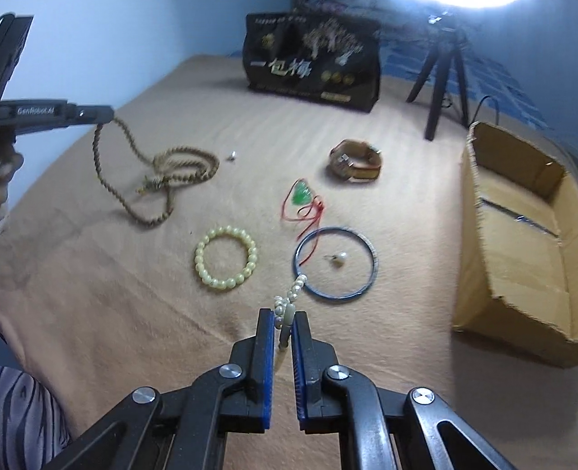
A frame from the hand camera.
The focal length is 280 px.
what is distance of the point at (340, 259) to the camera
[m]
About 0.23 meters.
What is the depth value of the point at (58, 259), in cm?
About 25 centimeters.
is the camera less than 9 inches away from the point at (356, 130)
No.
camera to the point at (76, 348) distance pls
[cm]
About 18 centimeters.
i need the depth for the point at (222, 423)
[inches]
About 2 inches.
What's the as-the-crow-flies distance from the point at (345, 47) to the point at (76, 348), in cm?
About 51 centimeters.
